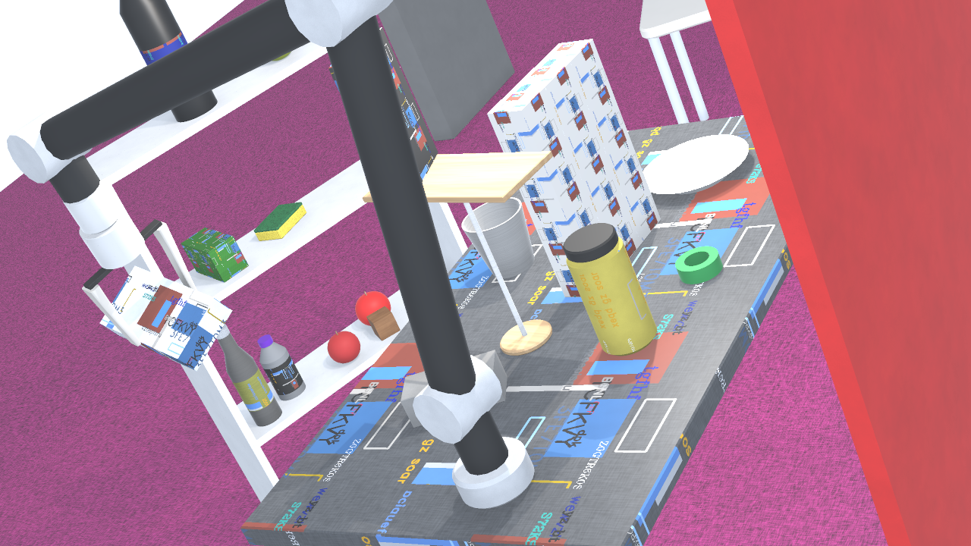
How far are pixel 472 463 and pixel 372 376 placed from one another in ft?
1.26

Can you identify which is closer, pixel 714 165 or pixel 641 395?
pixel 641 395

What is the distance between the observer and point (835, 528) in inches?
102.87

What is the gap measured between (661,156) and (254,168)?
11.644 feet

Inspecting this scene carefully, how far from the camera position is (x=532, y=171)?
164.9 cm

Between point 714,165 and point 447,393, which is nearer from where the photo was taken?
point 447,393

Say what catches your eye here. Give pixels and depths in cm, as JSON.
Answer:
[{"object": "jar", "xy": [609, 289], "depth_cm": 165.8}]

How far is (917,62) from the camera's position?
1311 mm

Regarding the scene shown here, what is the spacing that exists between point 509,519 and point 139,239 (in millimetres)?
583

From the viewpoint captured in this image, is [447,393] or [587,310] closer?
[447,393]

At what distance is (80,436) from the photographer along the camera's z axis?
161.03 inches

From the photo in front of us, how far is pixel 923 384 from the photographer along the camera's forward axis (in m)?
1.27

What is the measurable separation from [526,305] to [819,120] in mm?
827

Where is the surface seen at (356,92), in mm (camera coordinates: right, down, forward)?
(-113, -159, 1290)

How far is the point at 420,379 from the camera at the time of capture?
1.76 m

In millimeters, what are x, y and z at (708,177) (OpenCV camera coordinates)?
(306, -132, 2006)

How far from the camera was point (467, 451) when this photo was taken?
153.7 cm

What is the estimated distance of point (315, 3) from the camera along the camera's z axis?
1231mm
